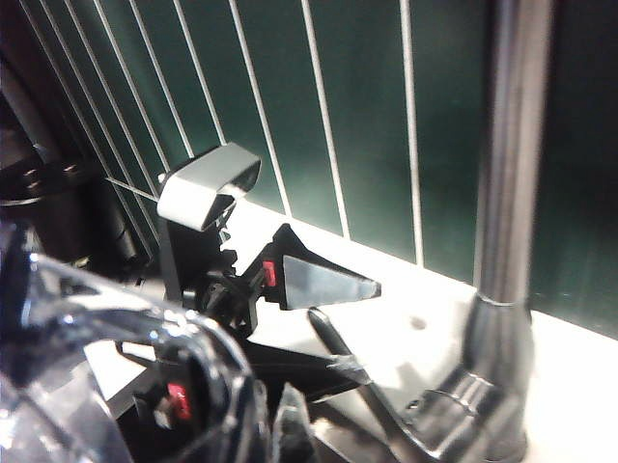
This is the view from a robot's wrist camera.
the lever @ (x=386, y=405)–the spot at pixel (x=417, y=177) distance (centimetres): 16.1
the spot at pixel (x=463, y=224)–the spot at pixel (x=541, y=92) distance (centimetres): 16.2
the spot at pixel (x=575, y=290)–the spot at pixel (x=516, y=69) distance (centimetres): 18.1
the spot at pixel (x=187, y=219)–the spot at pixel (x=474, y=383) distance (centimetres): 17.5
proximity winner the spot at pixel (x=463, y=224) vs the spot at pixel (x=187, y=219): spot at pixel (x=187, y=219)
